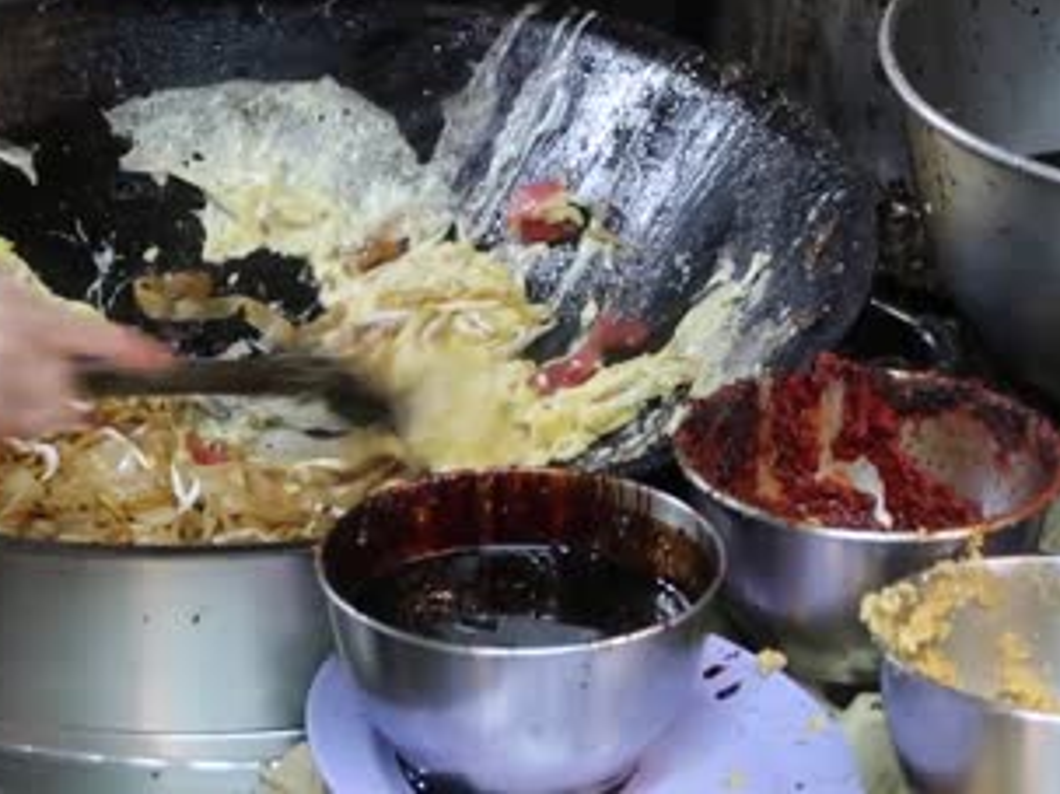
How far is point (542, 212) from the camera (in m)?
1.727
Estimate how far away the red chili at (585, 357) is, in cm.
160.8
